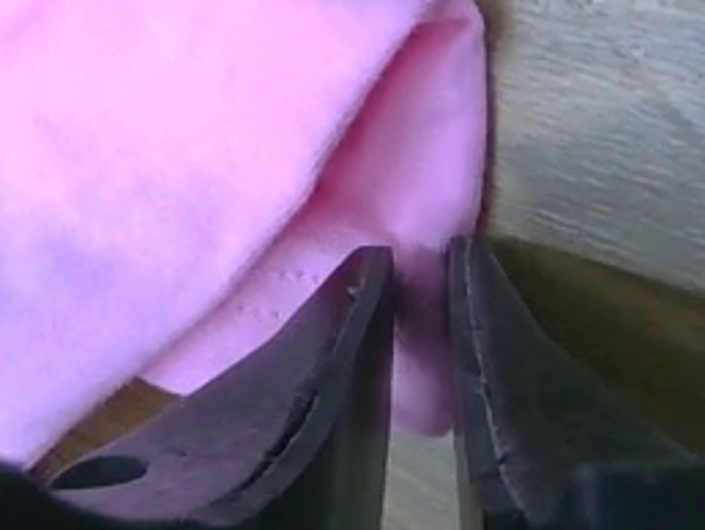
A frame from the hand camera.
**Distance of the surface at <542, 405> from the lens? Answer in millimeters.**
The camera is separated from the surface at <542, 405> by 90 mm.

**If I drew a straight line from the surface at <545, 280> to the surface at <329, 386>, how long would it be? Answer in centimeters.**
The distance of the surface at <545, 280> from the surface at <329, 386> is about 5.5 cm.

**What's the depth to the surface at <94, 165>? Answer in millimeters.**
The distance from the camera to the surface at <94, 165> is 163 mm.

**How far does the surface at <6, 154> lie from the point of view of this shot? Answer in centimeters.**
The z-distance from the camera to the surface at <6, 154> is 17.0 cm.

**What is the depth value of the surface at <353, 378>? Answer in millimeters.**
The camera is separated from the surface at <353, 378> by 104 mm.

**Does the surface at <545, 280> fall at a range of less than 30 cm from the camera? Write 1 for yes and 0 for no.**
1

